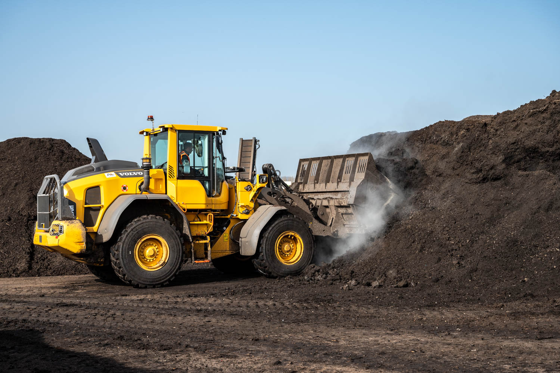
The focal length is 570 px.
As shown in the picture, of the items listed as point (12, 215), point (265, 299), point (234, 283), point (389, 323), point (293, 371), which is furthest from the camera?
point (12, 215)

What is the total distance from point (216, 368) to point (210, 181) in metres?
5.85

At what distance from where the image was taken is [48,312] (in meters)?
7.73

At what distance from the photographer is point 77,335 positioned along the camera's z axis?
6.34m

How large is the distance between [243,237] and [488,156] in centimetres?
515

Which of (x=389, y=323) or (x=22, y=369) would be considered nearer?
(x=22, y=369)

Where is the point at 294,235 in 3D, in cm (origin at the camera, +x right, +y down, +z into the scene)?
(27, 96, 1108)

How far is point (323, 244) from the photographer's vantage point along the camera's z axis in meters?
12.1

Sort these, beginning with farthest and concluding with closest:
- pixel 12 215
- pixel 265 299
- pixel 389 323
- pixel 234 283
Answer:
pixel 12 215 → pixel 234 283 → pixel 265 299 → pixel 389 323

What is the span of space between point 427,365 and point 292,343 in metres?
1.49

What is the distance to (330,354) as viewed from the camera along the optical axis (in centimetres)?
552

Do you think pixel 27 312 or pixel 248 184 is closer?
pixel 27 312

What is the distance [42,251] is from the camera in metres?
13.2

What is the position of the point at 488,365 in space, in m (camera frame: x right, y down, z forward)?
(1.85, 1.58, 5.03)

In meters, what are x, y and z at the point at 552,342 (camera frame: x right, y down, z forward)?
(2.75, 1.58, 5.73)

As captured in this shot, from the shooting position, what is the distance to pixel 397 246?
1066cm

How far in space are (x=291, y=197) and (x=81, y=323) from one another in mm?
5679

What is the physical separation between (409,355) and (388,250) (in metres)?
5.38

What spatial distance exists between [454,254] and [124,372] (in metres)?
6.63

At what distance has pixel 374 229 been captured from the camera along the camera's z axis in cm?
1134

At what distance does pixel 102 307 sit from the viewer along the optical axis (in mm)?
8133

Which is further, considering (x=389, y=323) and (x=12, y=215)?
(x=12, y=215)

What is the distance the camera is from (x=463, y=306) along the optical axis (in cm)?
779
